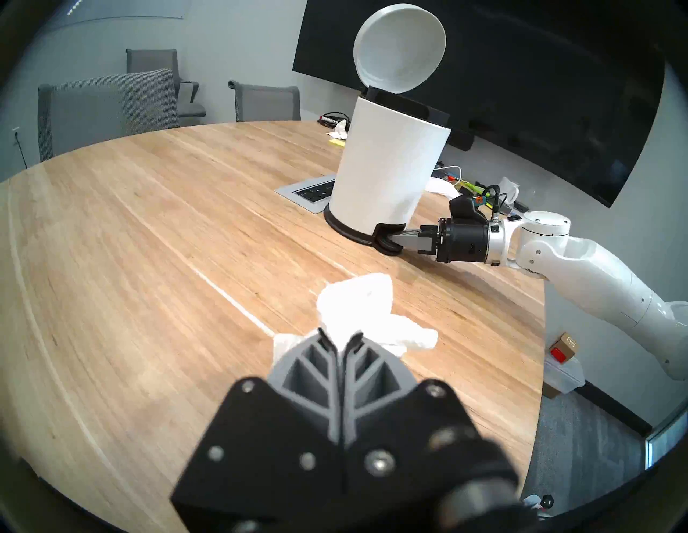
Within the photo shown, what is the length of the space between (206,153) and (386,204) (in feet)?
1.653

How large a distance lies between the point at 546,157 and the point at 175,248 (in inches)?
49.07

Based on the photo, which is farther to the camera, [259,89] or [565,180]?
[259,89]

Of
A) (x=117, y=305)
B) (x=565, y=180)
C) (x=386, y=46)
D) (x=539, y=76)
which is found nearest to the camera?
(x=117, y=305)

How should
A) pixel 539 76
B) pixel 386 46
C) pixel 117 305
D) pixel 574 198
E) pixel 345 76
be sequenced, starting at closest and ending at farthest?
pixel 117 305
pixel 386 46
pixel 539 76
pixel 574 198
pixel 345 76

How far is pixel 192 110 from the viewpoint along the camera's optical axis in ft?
5.971

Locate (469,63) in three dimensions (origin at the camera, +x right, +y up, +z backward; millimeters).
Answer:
(510, 805, -908)

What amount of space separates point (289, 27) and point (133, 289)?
5.880 feet

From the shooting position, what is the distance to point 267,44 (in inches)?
57.42

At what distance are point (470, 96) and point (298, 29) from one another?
109.9cm

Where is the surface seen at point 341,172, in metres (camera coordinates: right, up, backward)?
(-0.002, 0.171, -0.476)

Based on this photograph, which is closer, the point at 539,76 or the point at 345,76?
the point at 539,76

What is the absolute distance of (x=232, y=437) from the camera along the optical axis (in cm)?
5.9

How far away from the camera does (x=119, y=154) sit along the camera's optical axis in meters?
0.526

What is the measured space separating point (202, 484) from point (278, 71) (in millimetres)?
1975

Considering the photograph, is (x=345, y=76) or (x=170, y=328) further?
(x=345, y=76)

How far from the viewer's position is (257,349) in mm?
275

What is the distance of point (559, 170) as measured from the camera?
0.897m

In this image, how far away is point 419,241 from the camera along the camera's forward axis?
17.73 inches

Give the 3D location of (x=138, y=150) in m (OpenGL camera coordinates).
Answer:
(-0.502, 0.281, -0.562)

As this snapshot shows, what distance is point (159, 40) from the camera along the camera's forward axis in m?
1.685

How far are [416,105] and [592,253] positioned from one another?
335mm

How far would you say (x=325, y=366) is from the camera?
100 millimetres
